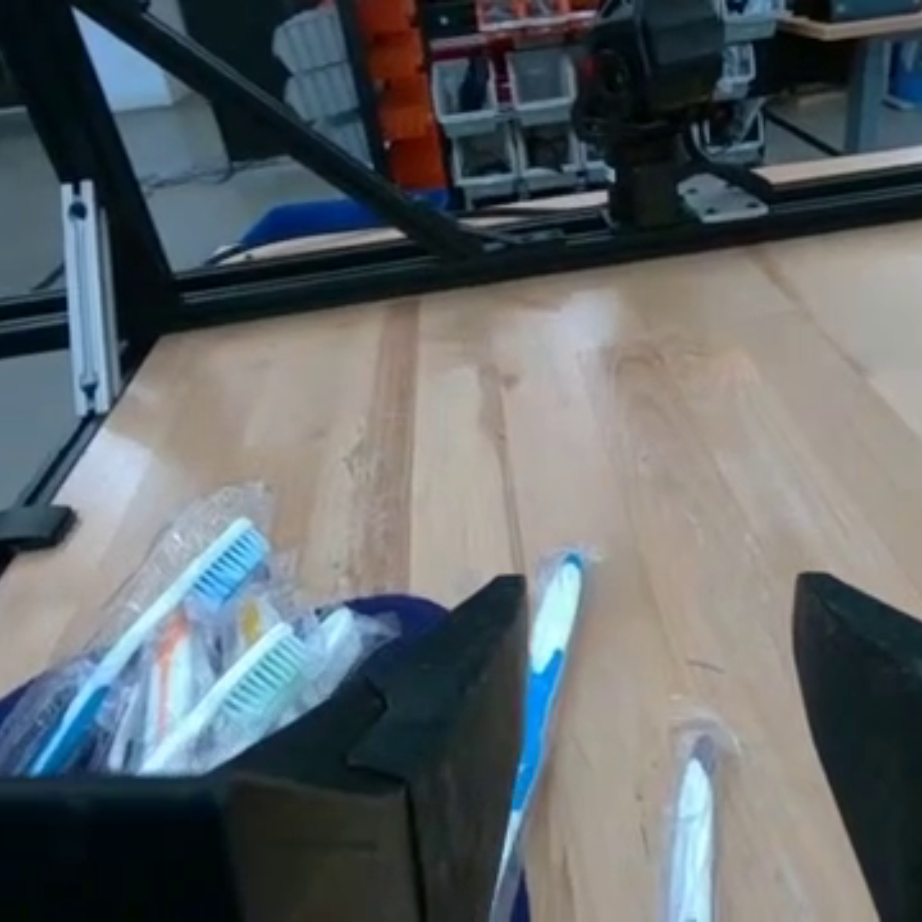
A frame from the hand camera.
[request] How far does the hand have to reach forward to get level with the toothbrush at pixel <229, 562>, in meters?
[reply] That'd be 0.143 m.
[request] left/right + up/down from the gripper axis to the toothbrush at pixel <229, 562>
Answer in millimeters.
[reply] Move 124 mm left and 68 mm down.
